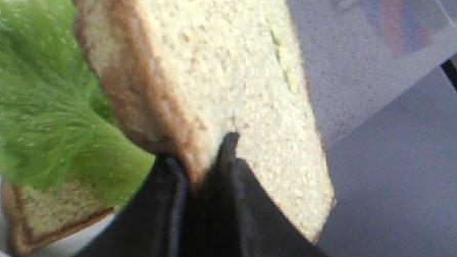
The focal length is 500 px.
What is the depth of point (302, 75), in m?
0.179
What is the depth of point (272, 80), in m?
0.156
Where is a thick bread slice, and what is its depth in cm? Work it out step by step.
Pixel: (43, 217)
Edges: (7, 218), (102, 218)
Size in pixels = 102 − 7 = 95 px
Real size ≈ 4.7 cm
Distance from the camera = focal length × real size ÷ size in pixels = 500 × 4.7 ÷ 95 = 24.7 cm
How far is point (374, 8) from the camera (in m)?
0.730
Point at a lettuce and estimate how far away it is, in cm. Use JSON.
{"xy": [32, 110], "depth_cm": 26.7}
